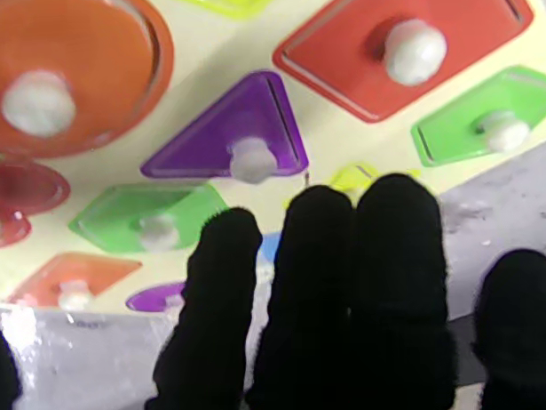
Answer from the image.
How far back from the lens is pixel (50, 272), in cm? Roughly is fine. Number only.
19
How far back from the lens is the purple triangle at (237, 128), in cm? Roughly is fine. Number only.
14
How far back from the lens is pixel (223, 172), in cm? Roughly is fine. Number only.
15
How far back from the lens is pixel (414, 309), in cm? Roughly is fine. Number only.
8
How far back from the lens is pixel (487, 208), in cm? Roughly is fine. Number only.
25
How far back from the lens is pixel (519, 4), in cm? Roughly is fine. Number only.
12
